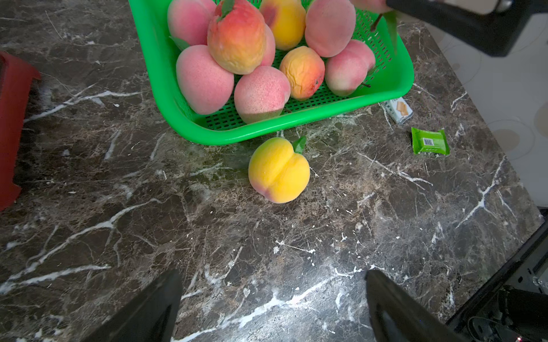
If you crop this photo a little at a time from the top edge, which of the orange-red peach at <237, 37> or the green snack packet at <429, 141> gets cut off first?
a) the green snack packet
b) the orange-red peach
b
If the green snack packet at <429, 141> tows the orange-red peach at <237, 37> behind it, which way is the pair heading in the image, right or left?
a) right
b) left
a
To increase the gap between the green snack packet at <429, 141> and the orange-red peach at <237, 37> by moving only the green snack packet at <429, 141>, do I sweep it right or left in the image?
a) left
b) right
b
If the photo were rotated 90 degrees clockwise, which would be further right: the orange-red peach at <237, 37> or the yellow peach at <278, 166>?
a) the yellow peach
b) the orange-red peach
b
